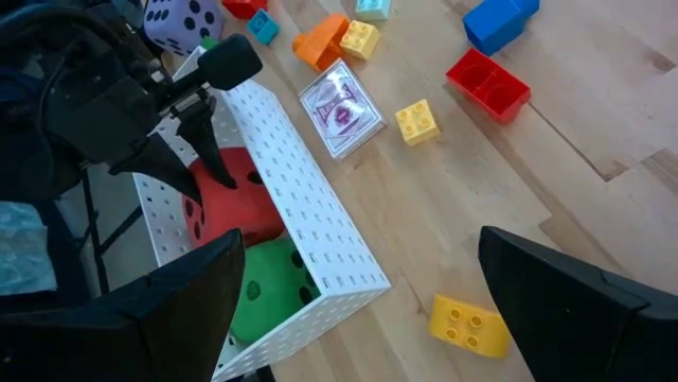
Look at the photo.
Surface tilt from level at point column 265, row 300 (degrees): 8
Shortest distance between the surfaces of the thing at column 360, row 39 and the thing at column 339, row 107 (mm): 12
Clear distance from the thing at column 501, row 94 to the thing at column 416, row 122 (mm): 28
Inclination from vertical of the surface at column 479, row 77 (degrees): 80
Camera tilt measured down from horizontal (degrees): 59
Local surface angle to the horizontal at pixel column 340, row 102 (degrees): 0
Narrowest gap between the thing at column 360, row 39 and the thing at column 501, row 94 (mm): 111
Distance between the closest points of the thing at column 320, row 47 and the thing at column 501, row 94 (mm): 140
